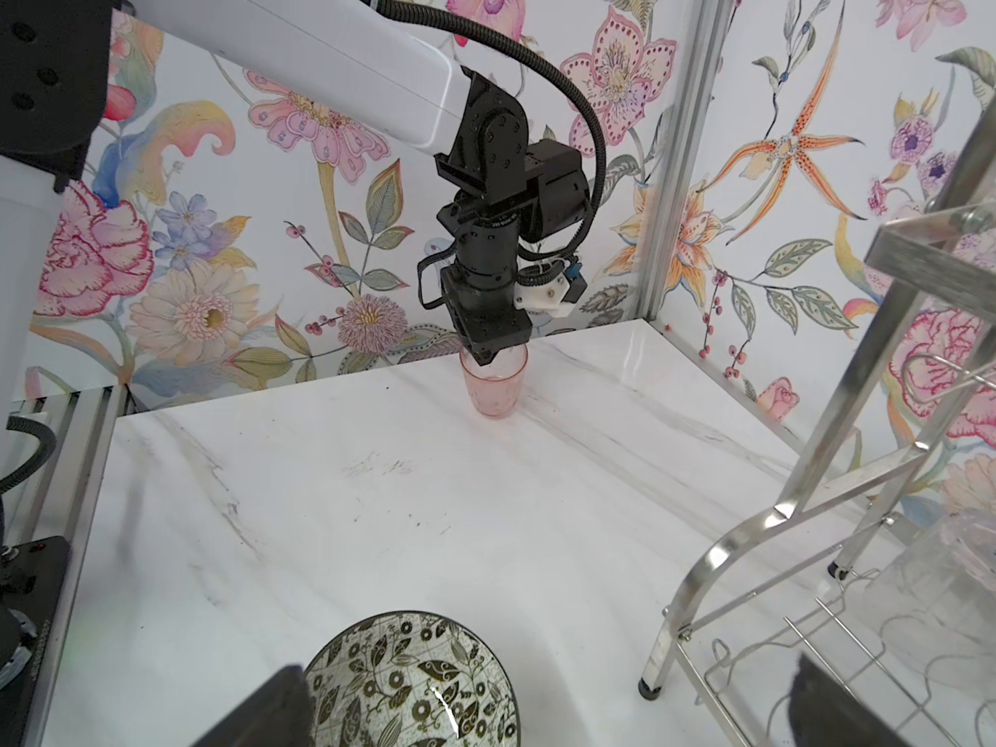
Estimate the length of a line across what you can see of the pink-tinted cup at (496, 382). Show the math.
Physical size ~ 6.4 cm
Opposite edges: (466, 385), (522, 380)
Size in the image = sqrt((522 - 466)**2 + (385 - 380)**2) = 56 px
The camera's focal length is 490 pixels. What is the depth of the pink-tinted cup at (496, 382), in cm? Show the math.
Distance from the camera = focal length * physical size / size in the image = 490 * 6.4 / 56 = 56.0 cm
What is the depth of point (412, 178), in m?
0.588
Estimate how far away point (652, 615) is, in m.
0.414
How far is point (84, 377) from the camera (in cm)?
55.2
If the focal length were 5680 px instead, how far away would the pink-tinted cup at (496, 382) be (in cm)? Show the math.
Distance from the camera = focal length * physical size / size in the image = 5680 * 6.4 / 56 = 649.1 cm
